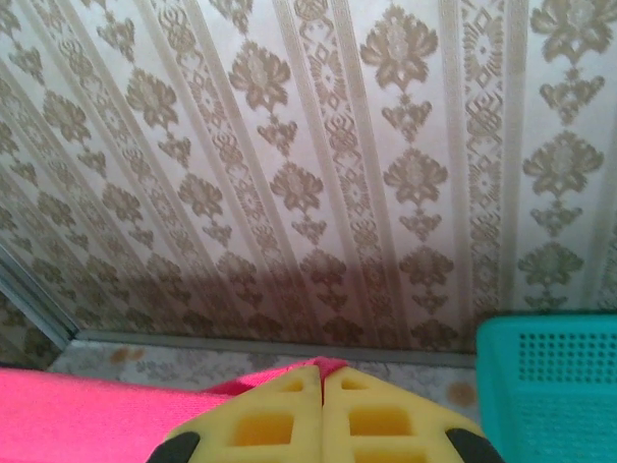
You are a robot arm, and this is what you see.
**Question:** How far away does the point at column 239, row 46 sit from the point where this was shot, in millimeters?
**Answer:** It's 394mm away.

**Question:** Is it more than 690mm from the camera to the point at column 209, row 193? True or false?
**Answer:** false

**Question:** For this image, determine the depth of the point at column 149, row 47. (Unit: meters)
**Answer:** Looks like 0.420m.

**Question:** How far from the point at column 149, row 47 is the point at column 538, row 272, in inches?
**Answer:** I'd say 20.0in.

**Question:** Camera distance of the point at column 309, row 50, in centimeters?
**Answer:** The camera is 37.8cm from the point at column 309, row 50.

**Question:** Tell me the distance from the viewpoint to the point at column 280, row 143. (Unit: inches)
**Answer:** Looks like 17.8in.

